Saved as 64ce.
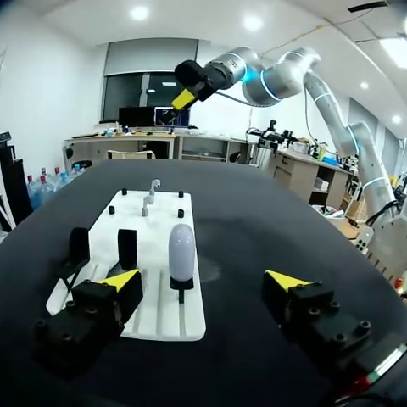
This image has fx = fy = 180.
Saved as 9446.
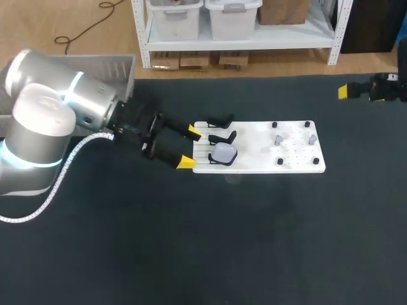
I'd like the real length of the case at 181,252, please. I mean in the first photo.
58 millimetres
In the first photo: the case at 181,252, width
22 millimetres
